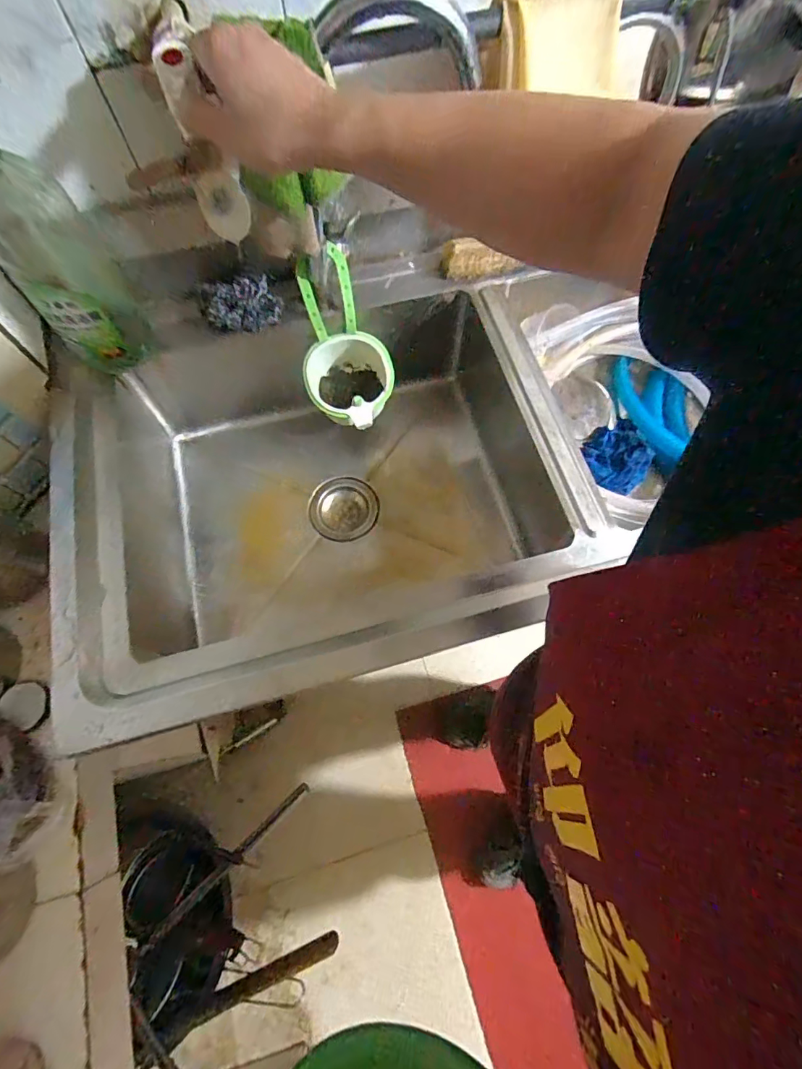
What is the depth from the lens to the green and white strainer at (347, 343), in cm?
68.3
